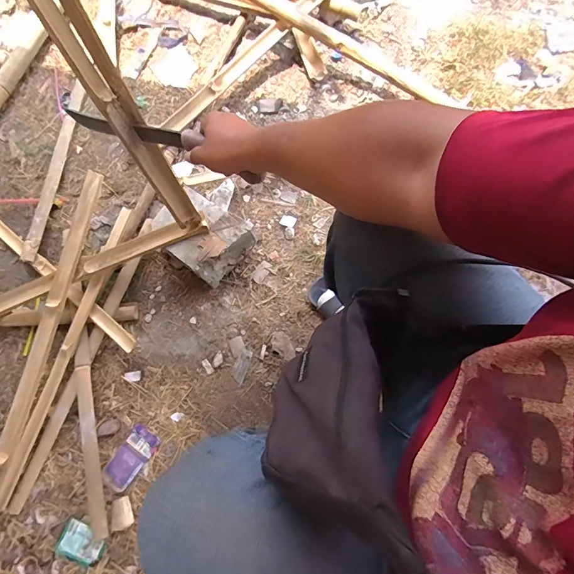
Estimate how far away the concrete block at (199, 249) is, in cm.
86.2
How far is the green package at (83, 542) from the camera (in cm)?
76.6
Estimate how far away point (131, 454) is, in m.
0.81
